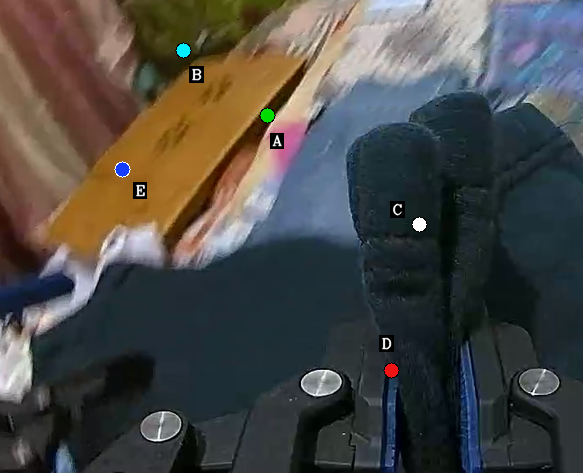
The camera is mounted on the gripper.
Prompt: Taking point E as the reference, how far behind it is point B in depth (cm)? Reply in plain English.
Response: Point B is farther from the camera than point E by 87.3 cm.

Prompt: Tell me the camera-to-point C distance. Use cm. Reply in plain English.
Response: The distance from the camera to point C is 8.5 cm.

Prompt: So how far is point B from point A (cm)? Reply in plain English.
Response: The vector from point B to point A has a length of 109.4 cm.

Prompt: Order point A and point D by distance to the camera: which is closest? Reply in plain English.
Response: The nearer to the camera, of point A and point D, is point D.

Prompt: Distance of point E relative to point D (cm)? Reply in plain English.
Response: As the crow flies, point D to point E is 88.4 cm.

